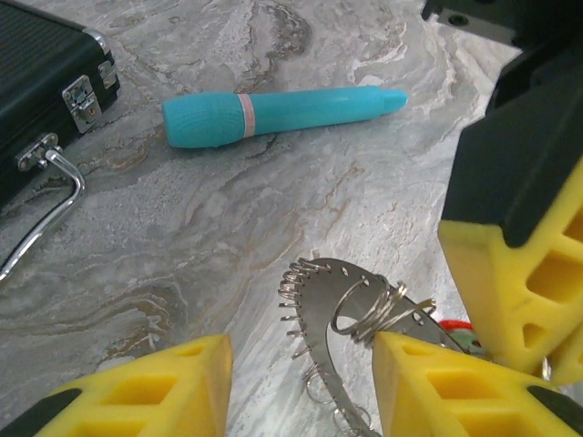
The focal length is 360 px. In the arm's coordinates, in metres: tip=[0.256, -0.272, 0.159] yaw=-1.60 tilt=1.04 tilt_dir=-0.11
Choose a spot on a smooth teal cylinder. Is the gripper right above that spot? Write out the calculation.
Smooth teal cylinder: at (205, 118)
Spot straight below the gripper: (269, 411)
Gap right in the picture ≈ -0.062 m
Gap up in the picture ≈ 0.197 m
Picture right, in the arm's axes = (cos(yaw), sin(yaw)) = (cos(-1.60), sin(-1.60)) = (-0.029, -1.000)
Picture up, in the arm's axes = (-sin(yaw), cos(yaw)) = (1.000, -0.029)
Move = gap right × picture right + gap up × picture up = -0.062 × (-0.029, -1.000) + 0.197 × (1.000, -0.029) = (0.199, 0.056) m
Target = tip + move = (0.256, -0.272) + (0.199, 0.056) = (0.455, -0.216) m
Distance to move = √(0.199² + 0.056²) = 0.207 m
Lined up (within 0.02 m)? 0.207 ≥ 0.02, so no
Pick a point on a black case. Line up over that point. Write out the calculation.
Black case: at (59, 82)
Spot straight below the gripper: (269, 411)
Gap right in the picture ≈ -0.162 m
Gap up in the picture ≈ 0.196 m
Picture right, in the arm's axes = (cos(yaw), sin(yaw)) = (cos(-1.60), sin(-1.60)) = (-0.029, -1.000)
Picture up, in the arm's axes = (-sin(yaw), cos(yaw)) = (1.000, -0.029)
Move = gap right × picture right + gap up × picture up = -0.162 × (-0.029, -1.000) + 0.196 × (1.000, -0.029) = (0.201, 0.156) m
Target = tip + move = (0.256, -0.272) + (0.201, 0.156) = (0.457, -0.116) m
Distance to move = √(0.201² + 0.156²) = 0.254 m
Lined up already (within 0.02 m)? 0.254 ≥ 0.02, so no
